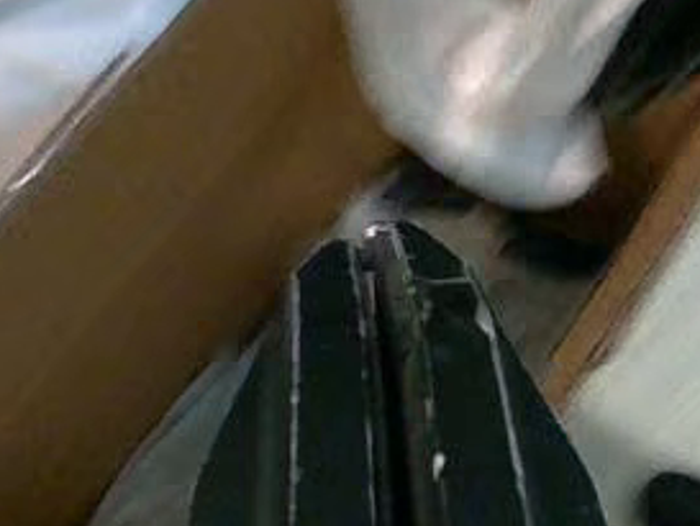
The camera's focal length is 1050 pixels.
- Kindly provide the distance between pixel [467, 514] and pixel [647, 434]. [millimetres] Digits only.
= 719
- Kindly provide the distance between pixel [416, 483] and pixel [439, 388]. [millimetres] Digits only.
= 8
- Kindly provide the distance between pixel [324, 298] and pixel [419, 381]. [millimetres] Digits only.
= 14
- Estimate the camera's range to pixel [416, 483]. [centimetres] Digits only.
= 7.1
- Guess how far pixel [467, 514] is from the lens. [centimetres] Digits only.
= 6.8
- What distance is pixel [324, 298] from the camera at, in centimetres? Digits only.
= 8.8
